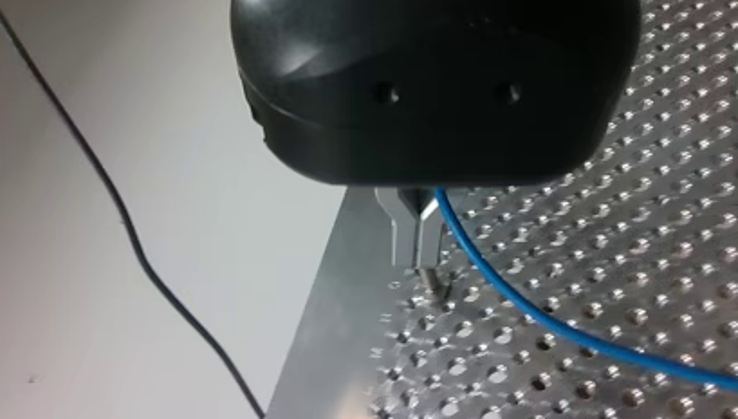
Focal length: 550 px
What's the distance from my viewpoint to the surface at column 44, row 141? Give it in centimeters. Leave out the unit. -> 166.5
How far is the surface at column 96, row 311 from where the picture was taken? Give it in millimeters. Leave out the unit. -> 1245
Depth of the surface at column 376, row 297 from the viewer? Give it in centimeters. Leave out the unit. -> 30.5
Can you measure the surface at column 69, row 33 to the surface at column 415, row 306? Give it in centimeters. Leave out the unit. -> 197.8
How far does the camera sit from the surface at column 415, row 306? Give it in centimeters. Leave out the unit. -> 29.6
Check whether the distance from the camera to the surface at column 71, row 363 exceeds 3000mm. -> no
